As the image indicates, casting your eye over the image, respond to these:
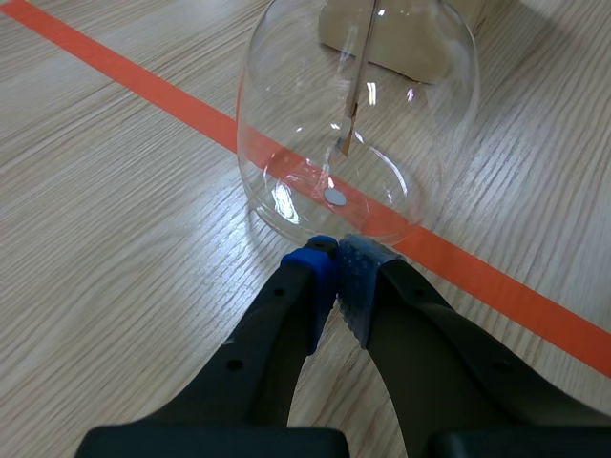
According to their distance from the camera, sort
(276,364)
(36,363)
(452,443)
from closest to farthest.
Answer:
(452,443) < (276,364) < (36,363)

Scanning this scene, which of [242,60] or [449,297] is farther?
[242,60]

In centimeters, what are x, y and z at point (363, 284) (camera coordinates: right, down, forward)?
(1.6, 1.4, 10.9)

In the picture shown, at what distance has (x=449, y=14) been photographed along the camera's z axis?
21.5cm

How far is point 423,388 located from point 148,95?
221mm

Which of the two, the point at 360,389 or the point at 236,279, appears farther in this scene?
the point at 236,279

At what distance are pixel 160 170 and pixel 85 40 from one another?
13.7 cm

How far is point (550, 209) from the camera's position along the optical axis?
0.20 m

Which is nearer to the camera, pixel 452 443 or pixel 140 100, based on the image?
pixel 452 443

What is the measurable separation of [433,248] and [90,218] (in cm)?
16.3

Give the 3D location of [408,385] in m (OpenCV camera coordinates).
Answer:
(0.024, 0.036, 0.091)

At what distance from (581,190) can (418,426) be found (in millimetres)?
188

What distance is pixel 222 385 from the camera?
2.49 inches

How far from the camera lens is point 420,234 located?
18.3 cm

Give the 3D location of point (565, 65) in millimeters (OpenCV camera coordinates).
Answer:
(191, -128, 277)

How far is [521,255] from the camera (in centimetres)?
18.1

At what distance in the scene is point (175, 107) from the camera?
221mm

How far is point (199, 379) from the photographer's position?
0.212ft

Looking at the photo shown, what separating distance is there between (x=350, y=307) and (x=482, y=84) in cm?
21.5

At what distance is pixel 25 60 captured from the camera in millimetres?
237

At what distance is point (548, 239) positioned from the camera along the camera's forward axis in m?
0.19

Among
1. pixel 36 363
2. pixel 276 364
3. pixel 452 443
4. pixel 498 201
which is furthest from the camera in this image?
pixel 498 201

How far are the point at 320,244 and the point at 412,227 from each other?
0.08m
